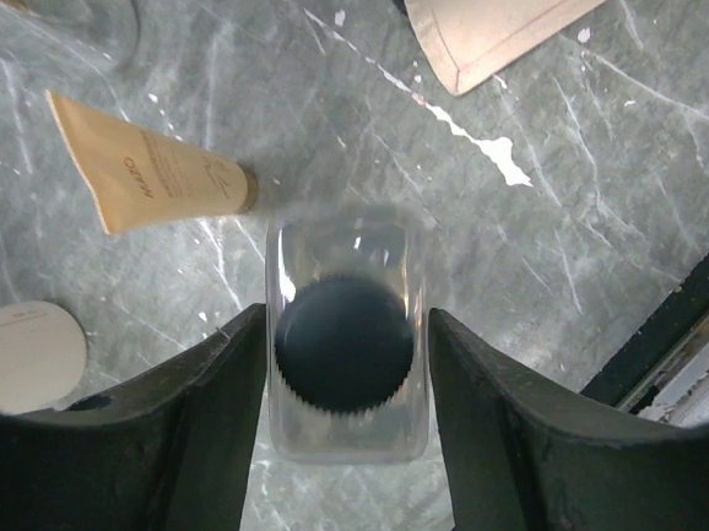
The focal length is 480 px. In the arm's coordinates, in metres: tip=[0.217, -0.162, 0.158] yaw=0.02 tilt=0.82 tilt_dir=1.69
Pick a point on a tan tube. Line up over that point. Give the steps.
Tan tube: pixel (146, 177)
Going straight down, the gripper lands at: (357, 317)
Error right in the picture ≈ -0.089 m
Error up in the picture ≈ 0.049 m
Picture right, in the arm's axes = (cos(yaw), sin(yaw)) = (cos(0.02), sin(0.02)) = (1.000, 0.020)
Picture up, in the arm's axes = (-sin(yaw), cos(yaw)) = (-0.020, 1.000)
Move = error right × picture right + error up × picture up = -0.089 × (1.000, 0.020) + 0.049 × (-0.020, 1.000) = (-0.090, 0.047) m
Target = tip + move = (0.217, -0.162) + (-0.090, 0.047) = (0.127, -0.115) m
Length of the move = √((-0.090)² + 0.047²) = 0.102 m
Lined up already (within 0.02 m)? 0.102 ≥ 0.02, so no
